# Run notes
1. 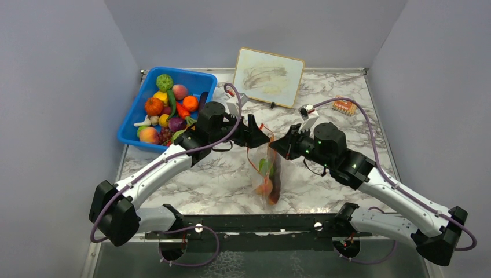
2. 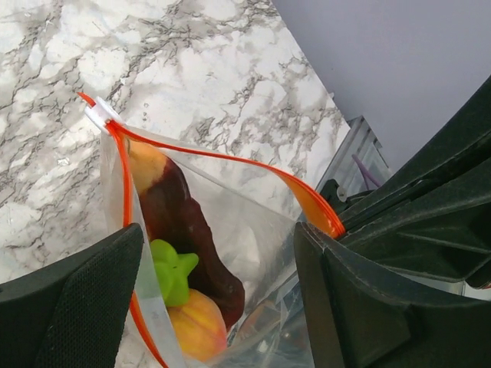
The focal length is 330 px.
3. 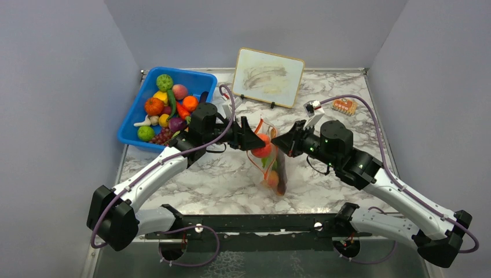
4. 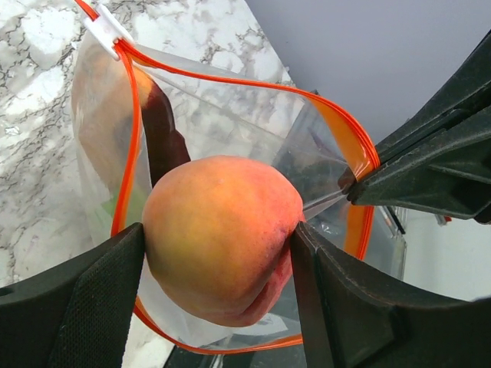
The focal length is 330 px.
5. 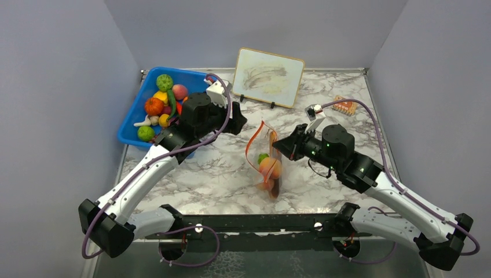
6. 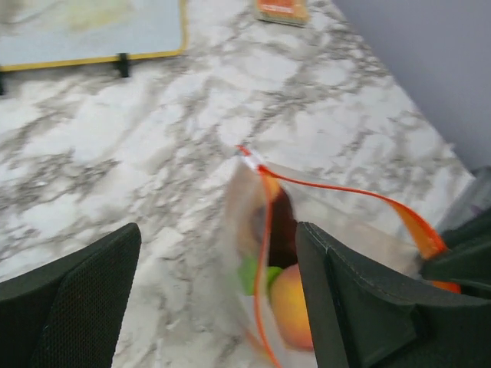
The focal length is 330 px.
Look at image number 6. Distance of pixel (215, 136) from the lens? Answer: Approx. 482 mm.
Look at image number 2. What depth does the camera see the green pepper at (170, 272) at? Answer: Approx. 245 mm.
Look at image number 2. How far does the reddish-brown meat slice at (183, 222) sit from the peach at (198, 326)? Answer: Approx. 89 mm.
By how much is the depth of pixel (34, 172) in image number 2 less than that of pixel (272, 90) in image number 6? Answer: 249 mm.
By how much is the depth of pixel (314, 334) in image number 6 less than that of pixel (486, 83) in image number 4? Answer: 25 mm.
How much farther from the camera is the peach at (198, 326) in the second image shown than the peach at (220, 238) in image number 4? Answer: 150 mm.
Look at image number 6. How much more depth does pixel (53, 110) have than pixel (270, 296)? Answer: Approx. 106 mm.
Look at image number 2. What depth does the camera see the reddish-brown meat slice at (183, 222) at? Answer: Approx. 258 mm.
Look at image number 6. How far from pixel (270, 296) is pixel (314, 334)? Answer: Approx. 186 mm.
